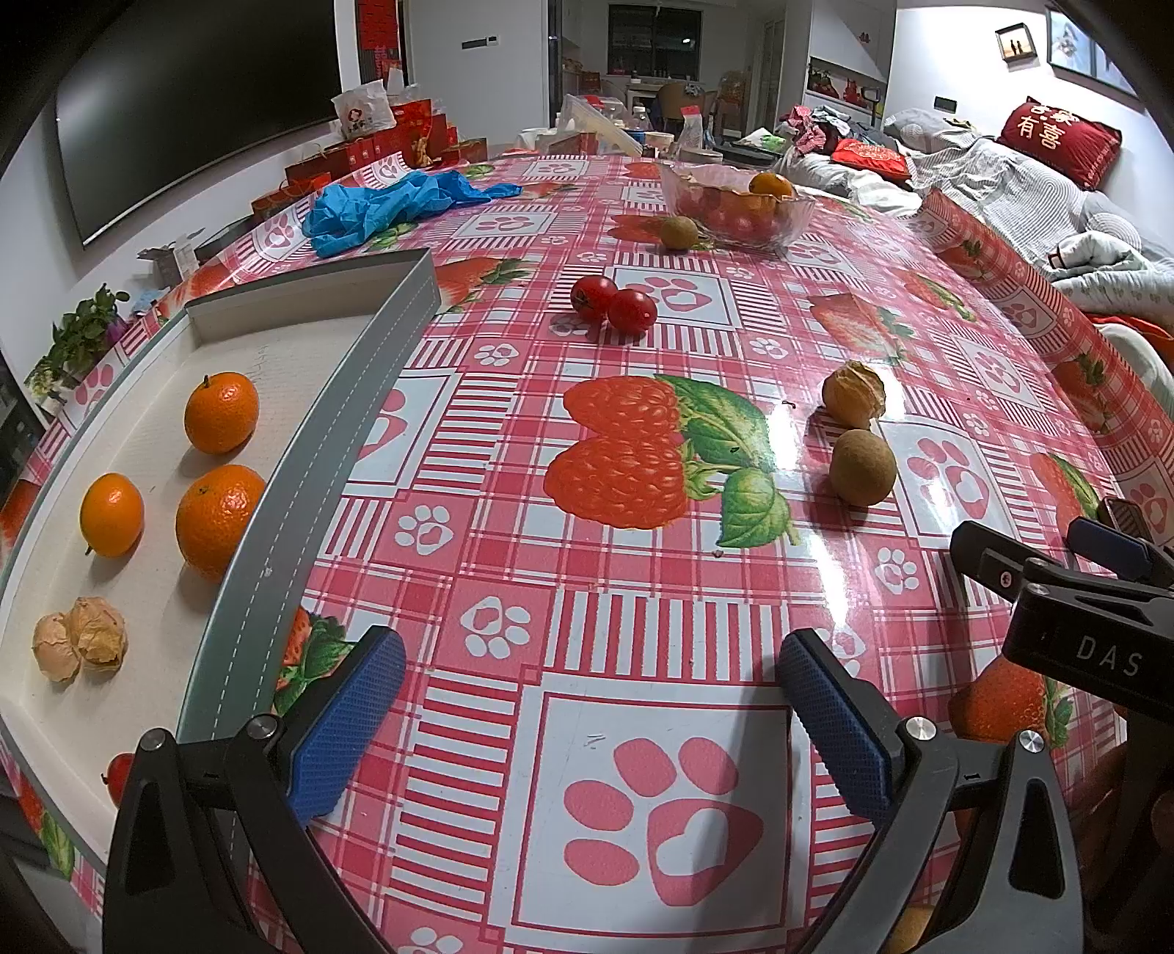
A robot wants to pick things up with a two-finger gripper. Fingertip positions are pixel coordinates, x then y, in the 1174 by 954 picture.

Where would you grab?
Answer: [[783, 436], [922, 530]]

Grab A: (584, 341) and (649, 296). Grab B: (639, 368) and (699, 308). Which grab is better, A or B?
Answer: A

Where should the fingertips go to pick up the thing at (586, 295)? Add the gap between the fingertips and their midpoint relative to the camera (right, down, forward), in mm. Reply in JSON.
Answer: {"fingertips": [[580, 346], [649, 292]], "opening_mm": 67, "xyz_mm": [13, -90, 206]}

